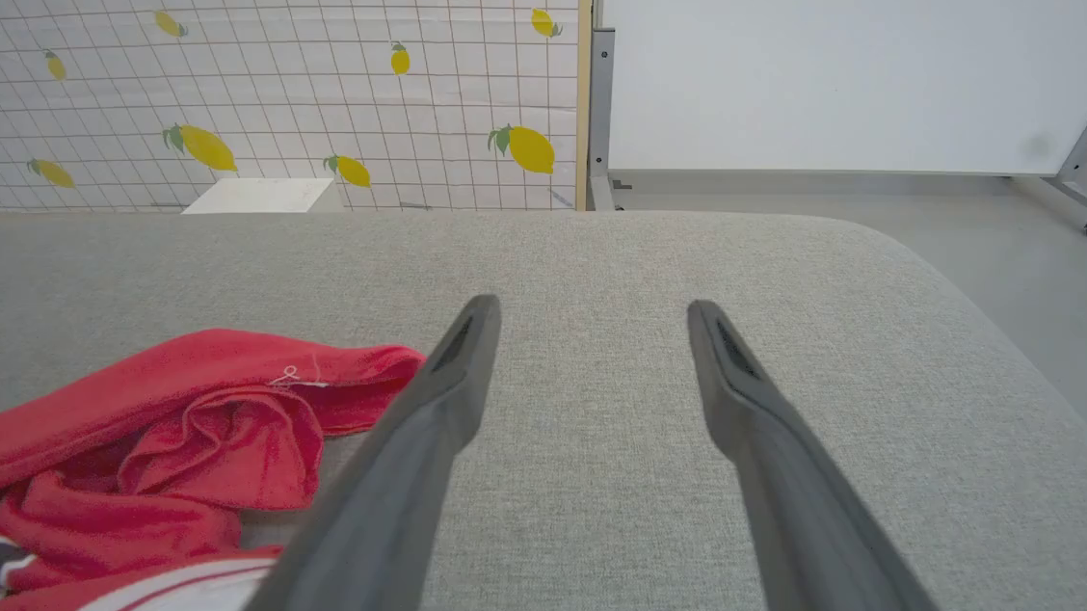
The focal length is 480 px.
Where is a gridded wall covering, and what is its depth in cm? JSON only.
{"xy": [197, 53], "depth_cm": 74.6}
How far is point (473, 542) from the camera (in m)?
0.18
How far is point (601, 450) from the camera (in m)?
0.21
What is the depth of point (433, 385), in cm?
7.9
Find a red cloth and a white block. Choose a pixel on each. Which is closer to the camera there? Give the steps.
Red cloth: at (111, 472), depth: about 19.2 cm
White block: at (240, 195), depth: about 84.3 cm
Depths: 19.2 < 84.3
Answer: red cloth
